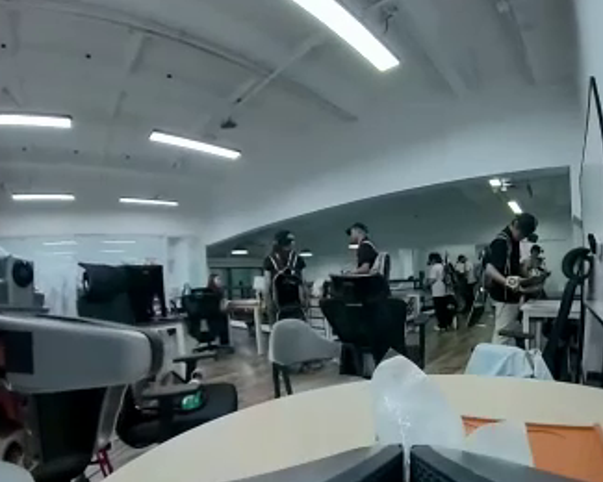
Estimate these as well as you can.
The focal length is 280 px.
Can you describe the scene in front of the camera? This is a large indoor workspace with white walls and a white ceiling. A pale tabletop with some whitish, translucent material and something orange on it is in the foreground, with chairs behind it. Several people, some in caps and dark tops, are standing further back in the room.
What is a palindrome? A palindrome is a word or phrase that reads the same forwards and backwards, such as "level".
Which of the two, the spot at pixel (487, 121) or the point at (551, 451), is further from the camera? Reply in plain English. Of the two, the spot at pixel (487, 121) and the point at (551, 451), the farther is the spot at pixel (487, 121).
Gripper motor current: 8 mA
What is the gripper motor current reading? It reads 8 mA.
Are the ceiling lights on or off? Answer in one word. On
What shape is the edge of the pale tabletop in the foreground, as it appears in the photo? Its edge looks curved.
